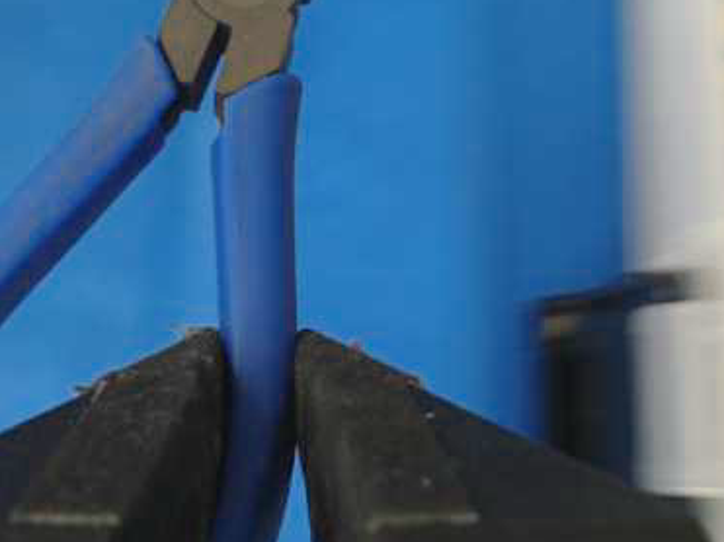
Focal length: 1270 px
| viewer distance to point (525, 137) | 26.6 centimeters |
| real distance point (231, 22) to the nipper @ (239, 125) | 1.0 centimeters |
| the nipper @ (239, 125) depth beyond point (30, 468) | 3.1 centimeters |
